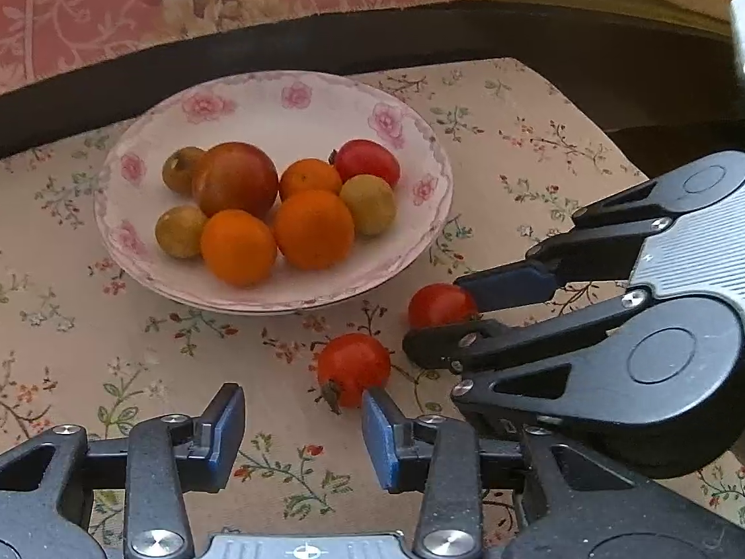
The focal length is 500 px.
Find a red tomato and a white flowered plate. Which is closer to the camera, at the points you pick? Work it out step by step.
Red tomato: pixel (353, 362), depth ≈ 18.5 cm
White flowered plate: pixel (294, 115), depth ≈ 29.6 cm
Compare the depths: 18.5 < 29.6
Closer: red tomato
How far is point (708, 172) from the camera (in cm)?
12.9
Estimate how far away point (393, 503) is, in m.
0.172
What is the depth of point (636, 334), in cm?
10.1
